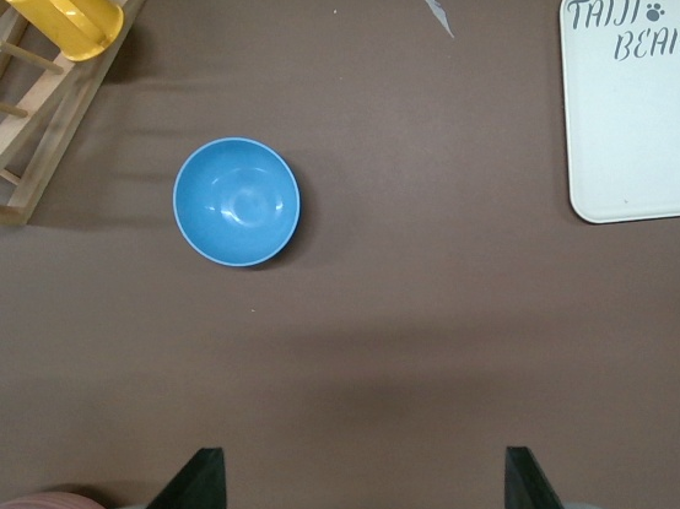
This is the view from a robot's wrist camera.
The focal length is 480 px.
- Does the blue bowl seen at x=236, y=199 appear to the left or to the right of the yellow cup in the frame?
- Right.
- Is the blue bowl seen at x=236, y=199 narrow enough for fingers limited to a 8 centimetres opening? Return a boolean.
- False
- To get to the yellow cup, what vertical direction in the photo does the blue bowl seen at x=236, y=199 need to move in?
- Up.
